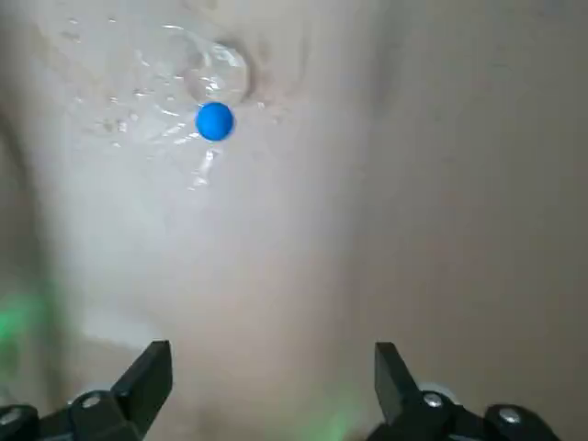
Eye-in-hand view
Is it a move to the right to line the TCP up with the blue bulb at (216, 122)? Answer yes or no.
no
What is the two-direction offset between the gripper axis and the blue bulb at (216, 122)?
It's 6.9 cm left and 12.9 cm up in the gripper's frame.
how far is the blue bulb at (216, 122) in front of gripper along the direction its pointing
20.7 cm or so.
